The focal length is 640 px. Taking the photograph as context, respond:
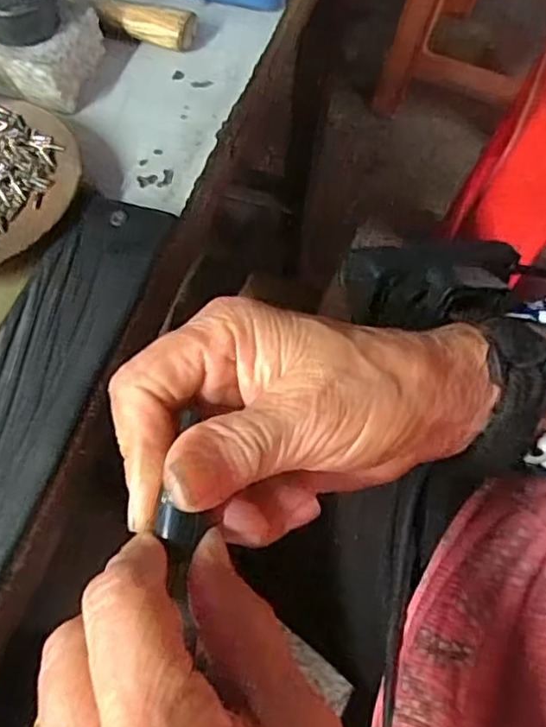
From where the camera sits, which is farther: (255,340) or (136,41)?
(136,41)

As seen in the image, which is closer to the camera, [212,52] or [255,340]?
[255,340]

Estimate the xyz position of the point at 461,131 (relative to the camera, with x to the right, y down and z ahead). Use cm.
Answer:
(35.8, -45.8, 126.6)

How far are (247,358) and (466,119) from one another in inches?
47.78

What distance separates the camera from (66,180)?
0.936ft

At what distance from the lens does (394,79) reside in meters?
1.249

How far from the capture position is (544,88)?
563 millimetres

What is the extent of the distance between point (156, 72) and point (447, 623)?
31.4 centimetres

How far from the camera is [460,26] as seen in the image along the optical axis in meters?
1.486

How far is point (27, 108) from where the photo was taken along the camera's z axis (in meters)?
0.305

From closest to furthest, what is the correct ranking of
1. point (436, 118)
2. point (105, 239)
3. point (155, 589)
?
point (155, 589)
point (105, 239)
point (436, 118)

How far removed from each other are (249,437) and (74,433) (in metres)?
0.085

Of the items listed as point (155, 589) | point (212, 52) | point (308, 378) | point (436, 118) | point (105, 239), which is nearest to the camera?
point (155, 589)

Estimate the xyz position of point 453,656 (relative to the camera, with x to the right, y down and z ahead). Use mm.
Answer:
(70, 118, 282)

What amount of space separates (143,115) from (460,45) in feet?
4.719

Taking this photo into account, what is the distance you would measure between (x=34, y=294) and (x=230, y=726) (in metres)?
0.187

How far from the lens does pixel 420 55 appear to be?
1.202 m

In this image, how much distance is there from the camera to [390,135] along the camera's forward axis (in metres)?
1.293

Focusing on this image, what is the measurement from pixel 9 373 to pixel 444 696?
0.701 feet

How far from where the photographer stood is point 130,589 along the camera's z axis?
14.6 cm

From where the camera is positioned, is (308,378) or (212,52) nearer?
(308,378)

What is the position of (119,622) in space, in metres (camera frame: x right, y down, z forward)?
(-0.034, 0.056, 0.141)

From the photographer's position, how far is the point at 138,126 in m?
0.325
